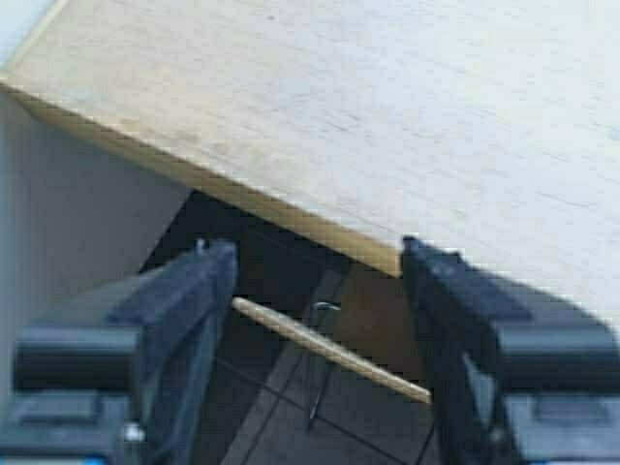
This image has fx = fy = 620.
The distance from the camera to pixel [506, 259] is 50.9 cm.
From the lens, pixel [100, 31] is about 64.8 cm away.
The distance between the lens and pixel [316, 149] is 56.9 cm.
